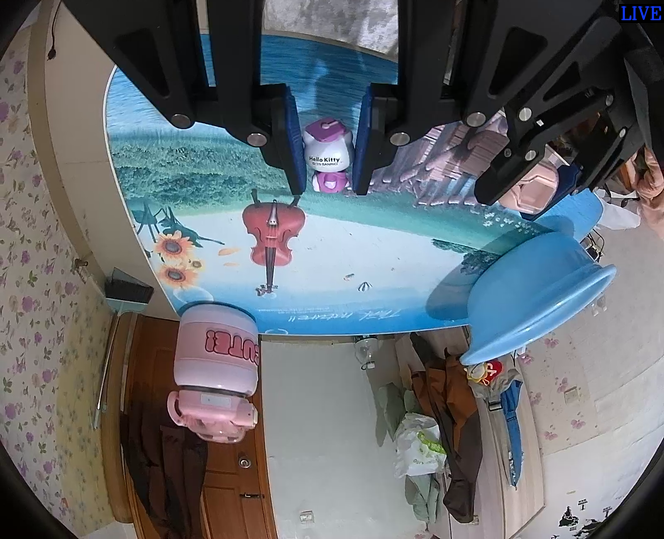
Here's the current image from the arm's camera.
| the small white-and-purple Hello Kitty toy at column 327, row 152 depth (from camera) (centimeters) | 10 |
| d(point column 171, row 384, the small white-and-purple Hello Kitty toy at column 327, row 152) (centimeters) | 164 |
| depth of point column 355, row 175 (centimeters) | 11 |
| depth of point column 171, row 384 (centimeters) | 115 |
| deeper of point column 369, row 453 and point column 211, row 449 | point column 369, row 453 |
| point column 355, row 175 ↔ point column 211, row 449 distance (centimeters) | 160 |
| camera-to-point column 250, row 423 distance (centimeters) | 21 |
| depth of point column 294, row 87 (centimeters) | 11 |
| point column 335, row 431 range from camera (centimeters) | 129 |
